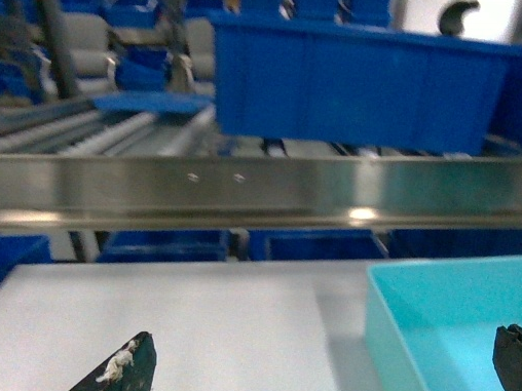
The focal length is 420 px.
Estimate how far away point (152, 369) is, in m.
0.100
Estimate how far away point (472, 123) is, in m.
0.679
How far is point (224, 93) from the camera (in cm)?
63.6
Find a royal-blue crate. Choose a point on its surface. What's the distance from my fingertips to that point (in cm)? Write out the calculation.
Where the fingertips would meet: at (327, 344), depth ~ 10.0 cm
Royal-blue crate: at (298, 78), depth ~ 63.0 cm
Forward = object depth - fingertip depth = 63.0 - 10.0 = 53.0 cm
Right of the fingertips ~ 0.2 cm
Down from the fingertips ~ -28.4 cm
Distance = sqrt(forward**2 + right**2 + down**2) = sqrt(53.0**2 + 0.2**2 + (-28.4)**2) = 60.1 cm
